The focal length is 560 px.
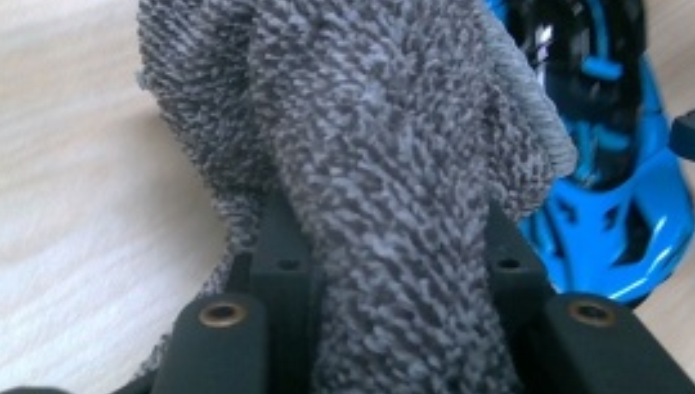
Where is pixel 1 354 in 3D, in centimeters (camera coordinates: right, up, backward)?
(-7.4, -3.3, -11.5)

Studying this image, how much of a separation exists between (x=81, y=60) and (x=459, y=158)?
117mm

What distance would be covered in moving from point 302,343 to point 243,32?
49mm

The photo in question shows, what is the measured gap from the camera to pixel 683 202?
0.516 feet

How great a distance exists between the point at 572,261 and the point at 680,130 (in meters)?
0.040

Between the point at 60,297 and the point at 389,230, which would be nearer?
the point at 389,230

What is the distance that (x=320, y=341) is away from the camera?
66 mm

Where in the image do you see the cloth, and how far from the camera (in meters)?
(356, 137), 0.070 meters

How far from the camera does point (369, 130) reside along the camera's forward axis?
7.1 centimetres

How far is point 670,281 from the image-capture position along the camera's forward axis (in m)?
0.182

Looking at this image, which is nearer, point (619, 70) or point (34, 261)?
point (34, 261)

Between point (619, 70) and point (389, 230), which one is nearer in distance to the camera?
point (389, 230)

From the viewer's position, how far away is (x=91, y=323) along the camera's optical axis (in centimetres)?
12.3

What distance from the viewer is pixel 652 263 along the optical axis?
153 mm

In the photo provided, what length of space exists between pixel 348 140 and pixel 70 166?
3.70 inches

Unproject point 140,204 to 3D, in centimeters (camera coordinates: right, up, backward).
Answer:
(-5.2, -0.2, -13.7)

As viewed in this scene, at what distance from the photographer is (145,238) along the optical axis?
0.134 m

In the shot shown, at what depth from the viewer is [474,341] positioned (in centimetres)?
6.2
